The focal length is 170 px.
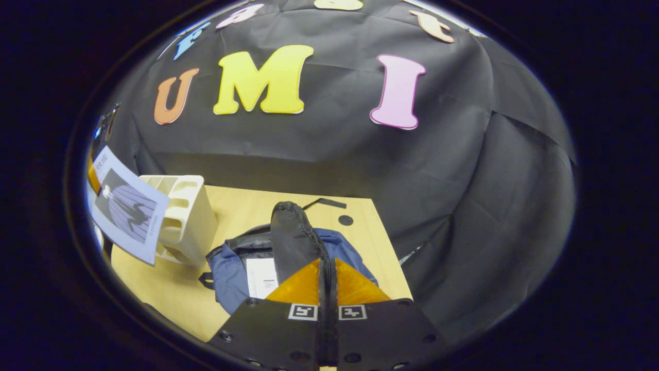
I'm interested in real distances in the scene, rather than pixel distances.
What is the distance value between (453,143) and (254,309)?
77.4 cm

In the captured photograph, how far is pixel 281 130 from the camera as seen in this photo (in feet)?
1.688

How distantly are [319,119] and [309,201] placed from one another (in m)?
0.358

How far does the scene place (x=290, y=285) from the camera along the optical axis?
9.4cm

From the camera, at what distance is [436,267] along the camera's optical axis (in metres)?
0.726

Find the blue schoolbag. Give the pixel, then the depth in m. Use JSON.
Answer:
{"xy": [229, 268], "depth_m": 0.347}

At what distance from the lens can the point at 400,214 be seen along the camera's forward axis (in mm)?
736

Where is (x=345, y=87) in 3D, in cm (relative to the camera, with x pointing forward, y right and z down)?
(41.5, 6.3, -40.4)

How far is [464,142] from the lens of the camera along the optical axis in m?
0.489

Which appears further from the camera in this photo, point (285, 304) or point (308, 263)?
point (308, 263)

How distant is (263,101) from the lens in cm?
44.7

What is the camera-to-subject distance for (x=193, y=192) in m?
0.351

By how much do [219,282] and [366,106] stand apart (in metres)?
0.706

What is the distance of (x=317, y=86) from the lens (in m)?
0.418

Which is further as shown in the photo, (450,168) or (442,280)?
(442,280)

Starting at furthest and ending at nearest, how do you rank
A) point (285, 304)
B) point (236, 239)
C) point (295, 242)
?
point (236, 239) → point (295, 242) → point (285, 304)

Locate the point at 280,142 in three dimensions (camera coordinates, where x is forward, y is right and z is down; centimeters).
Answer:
(54.2, -15.6, -23.3)

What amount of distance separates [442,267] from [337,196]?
721 mm
